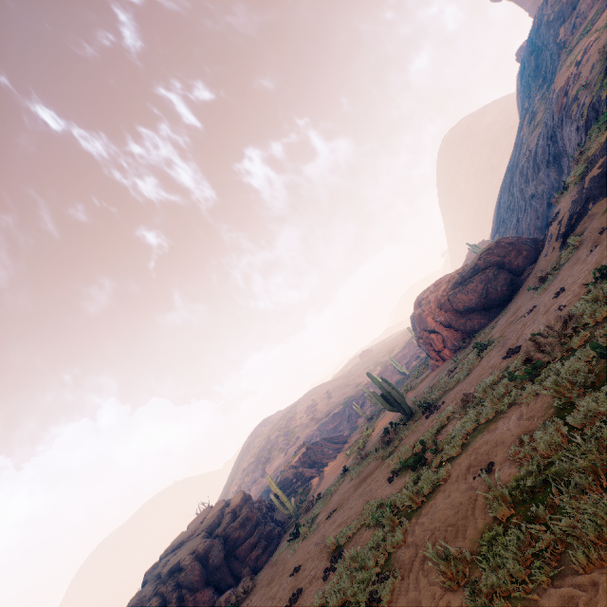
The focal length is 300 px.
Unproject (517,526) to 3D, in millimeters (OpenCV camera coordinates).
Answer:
(2570, 2684, 3646)

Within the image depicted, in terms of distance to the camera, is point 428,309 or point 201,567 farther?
point 428,309

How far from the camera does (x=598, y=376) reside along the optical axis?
472 cm

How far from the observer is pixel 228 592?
14.5 m

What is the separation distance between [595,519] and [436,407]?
10.2 m

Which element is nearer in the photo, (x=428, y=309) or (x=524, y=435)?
(x=524, y=435)

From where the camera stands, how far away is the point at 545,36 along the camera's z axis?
1732 inches

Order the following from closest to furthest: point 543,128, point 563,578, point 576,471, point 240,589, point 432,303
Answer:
point 563,578 → point 576,471 → point 240,589 → point 432,303 → point 543,128

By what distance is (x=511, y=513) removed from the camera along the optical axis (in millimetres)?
3859

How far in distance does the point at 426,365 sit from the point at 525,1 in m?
97.1

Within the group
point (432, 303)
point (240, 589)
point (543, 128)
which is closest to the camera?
point (240, 589)

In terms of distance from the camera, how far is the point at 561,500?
3.40 m

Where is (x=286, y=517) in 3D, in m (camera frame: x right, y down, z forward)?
(-1.47, 18.99, 26.95)

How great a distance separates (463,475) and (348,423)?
2231 inches

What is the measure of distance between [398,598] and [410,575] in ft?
1.18

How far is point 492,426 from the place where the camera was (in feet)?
21.4

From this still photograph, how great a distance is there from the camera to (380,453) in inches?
553

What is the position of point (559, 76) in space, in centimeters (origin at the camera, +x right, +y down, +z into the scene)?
(2608, -2318, 3097)

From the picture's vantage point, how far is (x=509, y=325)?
13.2m

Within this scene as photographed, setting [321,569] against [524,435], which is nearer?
[524,435]

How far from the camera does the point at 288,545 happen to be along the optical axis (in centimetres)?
1520

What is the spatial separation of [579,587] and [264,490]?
61.3m

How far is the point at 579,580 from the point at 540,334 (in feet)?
22.0
